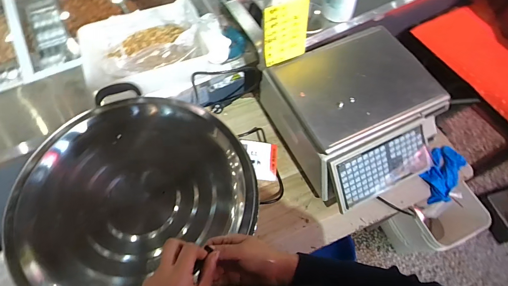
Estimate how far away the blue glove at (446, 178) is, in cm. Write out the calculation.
Endpoints: (453, 149), (427, 204)
Physical span ≈ 16.9 cm
Span in the image = √((453 - 427)² + (204 - 149)²) = 61 px
Focal length ≈ 300 px
Depth = focal length × physical span / span in the image = 300 × 16.9 / 61 = 83.1 cm
